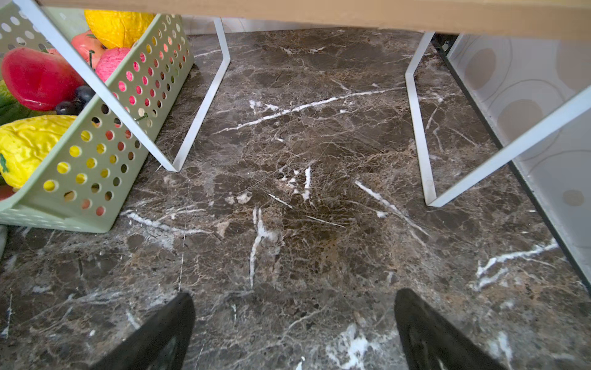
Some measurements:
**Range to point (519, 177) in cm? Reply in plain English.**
Depth: 23.8 cm.

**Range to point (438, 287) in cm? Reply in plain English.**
Depth: 18.1 cm.

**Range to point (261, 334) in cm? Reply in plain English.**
Depth: 16.8 cm.

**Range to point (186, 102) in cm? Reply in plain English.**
Depth: 29.2 cm.

